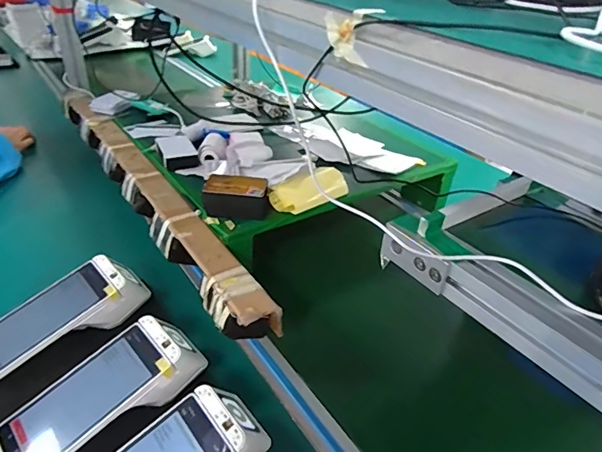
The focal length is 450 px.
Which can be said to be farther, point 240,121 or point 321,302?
point 240,121

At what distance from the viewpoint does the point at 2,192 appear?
0.871 m

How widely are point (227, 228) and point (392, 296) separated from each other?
0.340 m

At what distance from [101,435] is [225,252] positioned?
24.7 cm

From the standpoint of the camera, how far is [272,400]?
1.737ft

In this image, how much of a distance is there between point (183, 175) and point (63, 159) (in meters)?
0.452

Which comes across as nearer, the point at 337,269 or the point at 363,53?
the point at 363,53

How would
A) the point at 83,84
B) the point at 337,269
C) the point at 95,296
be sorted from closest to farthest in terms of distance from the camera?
the point at 95,296, the point at 337,269, the point at 83,84

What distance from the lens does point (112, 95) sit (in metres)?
0.943

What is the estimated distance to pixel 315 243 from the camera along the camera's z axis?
82.9 cm

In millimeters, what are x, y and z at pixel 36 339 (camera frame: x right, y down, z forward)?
(-312, 133, 527)

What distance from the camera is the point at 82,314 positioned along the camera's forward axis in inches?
21.39

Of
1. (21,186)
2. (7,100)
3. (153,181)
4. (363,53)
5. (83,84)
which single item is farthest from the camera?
(7,100)

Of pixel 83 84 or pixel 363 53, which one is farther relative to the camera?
pixel 83 84

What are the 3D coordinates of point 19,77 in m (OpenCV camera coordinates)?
(-0.973, -0.513, 1.549)

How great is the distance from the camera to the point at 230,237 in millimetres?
613

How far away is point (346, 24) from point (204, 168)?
482 mm

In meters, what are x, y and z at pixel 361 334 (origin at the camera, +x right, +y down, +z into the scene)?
(0.109, 0.196, 0.807)

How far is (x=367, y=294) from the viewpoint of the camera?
81.0 centimetres

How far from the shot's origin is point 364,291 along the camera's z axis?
0.812m

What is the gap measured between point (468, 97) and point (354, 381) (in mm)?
634

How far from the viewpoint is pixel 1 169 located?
876 mm

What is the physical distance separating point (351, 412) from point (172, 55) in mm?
1457
